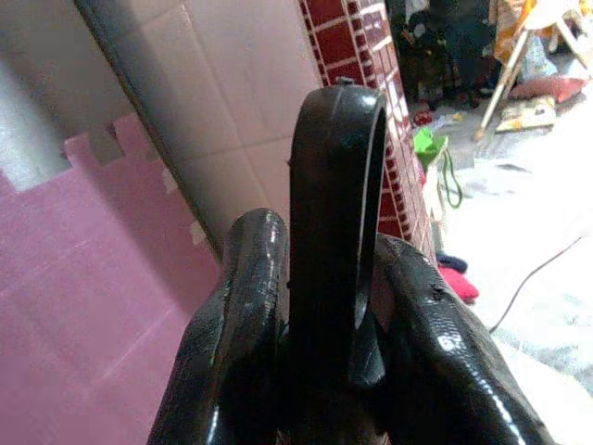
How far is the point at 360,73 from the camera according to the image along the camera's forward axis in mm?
494

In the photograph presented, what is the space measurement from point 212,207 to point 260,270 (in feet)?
2.44

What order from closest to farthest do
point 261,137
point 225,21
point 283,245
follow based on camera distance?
point 283,245
point 225,21
point 261,137

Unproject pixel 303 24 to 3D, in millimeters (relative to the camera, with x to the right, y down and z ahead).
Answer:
(5, -254, 488)

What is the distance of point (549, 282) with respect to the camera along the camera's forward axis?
1103mm

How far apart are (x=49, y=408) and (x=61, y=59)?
0.45 metres

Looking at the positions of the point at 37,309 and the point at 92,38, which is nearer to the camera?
the point at 37,309

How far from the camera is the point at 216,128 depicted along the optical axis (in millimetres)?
660

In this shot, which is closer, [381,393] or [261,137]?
[381,393]

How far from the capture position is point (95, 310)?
1.632 ft

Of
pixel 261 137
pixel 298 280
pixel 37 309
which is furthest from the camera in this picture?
pixel 261 137

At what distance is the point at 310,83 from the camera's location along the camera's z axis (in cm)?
53.5

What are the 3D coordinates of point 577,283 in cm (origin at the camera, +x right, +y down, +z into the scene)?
(78.7, 17.6, 106.8)

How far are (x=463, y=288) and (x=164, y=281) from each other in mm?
884

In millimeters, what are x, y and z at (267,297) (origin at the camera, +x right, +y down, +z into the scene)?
(-6, 13, 64)

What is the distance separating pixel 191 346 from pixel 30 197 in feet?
1.63

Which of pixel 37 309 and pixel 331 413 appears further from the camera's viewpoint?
pixel 37 309

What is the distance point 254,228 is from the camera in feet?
0.28

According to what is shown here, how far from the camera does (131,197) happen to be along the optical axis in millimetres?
573

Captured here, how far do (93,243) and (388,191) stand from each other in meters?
0.43

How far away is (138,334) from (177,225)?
0.616 feet

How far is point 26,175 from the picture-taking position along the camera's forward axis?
0.45 metres

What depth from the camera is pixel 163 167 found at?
0.64 metres
